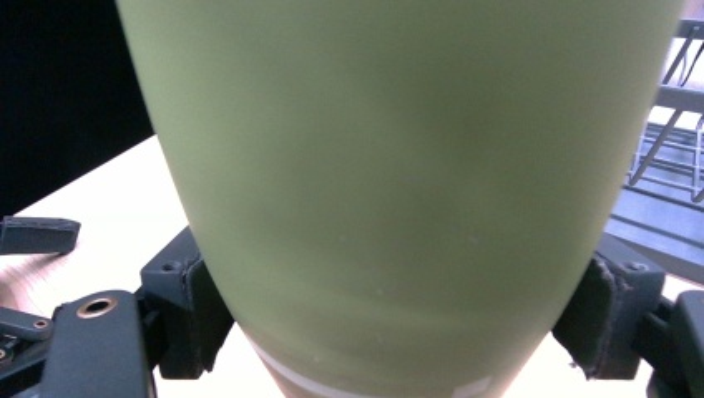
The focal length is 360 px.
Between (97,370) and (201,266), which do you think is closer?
(97,370)

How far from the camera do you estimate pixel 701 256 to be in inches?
7.66

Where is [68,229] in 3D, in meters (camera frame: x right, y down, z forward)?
(-0.193, 0.021, 0.244)

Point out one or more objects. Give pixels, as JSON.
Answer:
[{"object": "green bottle", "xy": [399, 166]}, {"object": "dark wire basket", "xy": [663, 141]}]

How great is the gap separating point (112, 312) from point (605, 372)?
0.10 m

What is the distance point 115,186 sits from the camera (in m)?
0.30

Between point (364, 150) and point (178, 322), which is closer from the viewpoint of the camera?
point (364, 150)

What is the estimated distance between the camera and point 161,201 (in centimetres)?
28.6

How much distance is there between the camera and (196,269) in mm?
72

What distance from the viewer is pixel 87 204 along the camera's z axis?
29.3cm

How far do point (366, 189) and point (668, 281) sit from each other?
0.787 feet

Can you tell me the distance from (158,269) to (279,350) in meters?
0.03

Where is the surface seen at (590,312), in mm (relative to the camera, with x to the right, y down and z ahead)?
(48, 23, 72)

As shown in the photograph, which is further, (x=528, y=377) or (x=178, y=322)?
(x=528, y=377)

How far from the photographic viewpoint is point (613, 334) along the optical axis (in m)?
0.07

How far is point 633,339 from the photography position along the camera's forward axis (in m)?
0.07

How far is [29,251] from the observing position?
235 mm
